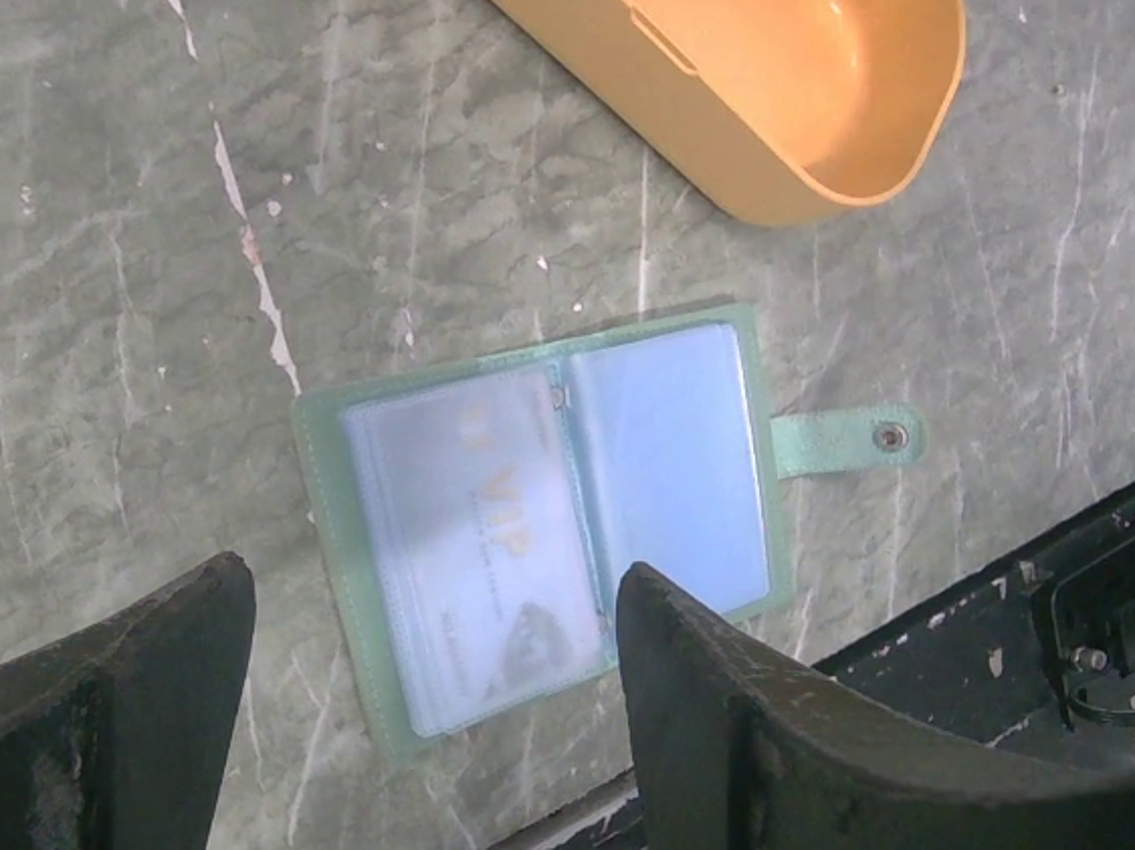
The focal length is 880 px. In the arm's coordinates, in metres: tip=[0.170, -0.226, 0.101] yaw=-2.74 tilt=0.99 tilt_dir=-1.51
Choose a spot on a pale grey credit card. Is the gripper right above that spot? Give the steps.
Pale grey credit card: at (461, 465)
Going straight down, the gripper lands at: (288, 542)
Error right in the picture ≈ 0.044 m
Error up in the picture ≈ 0.022 m
Picture right, in the arm's axes = (cos(yaw), sin(yaw)) = (cos(-2.74), sin(-2.74)) = (-0.920, -0.391)
Picture up, in the arm's axes = (-sin(yaw), cos(yaw)) = (0.391, -0.920)
Move = error right × picture right + error up × picture up = 0.044 × (-0.920, -0.391) + 0.022 × (0.391, -0.920) = (-0.032, -0.037) m
Target = tip + move = (0.170, -0.226) + (-0.032, -0.037) = (0.138, -0.263) m
Distance to move = √((-0.032)² + (-0.037)²) = 0.049 m
Lined up (within 0.02 m)? 0.049 ≥ 0.02, so no
